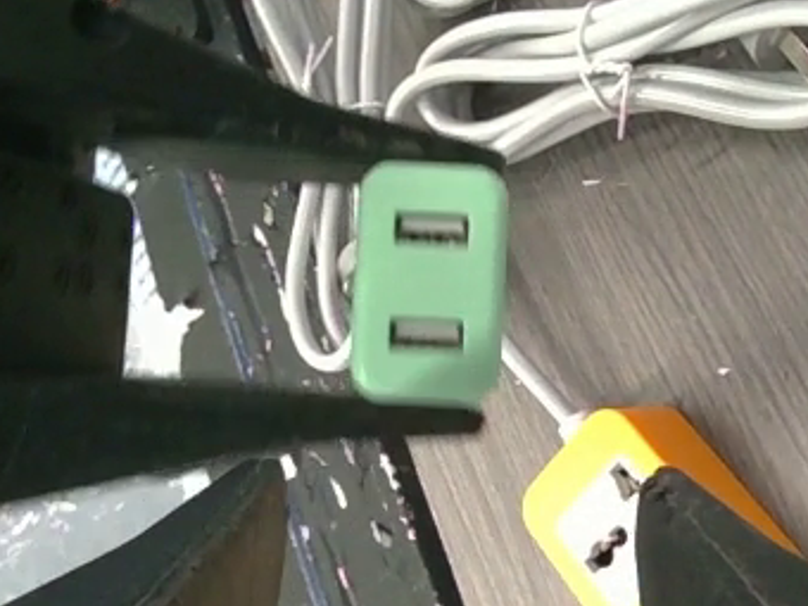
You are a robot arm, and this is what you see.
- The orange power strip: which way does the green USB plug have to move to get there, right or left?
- right
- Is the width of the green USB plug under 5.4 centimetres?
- yep
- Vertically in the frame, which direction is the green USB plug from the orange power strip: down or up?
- up
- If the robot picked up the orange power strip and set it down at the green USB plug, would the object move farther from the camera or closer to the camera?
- closer
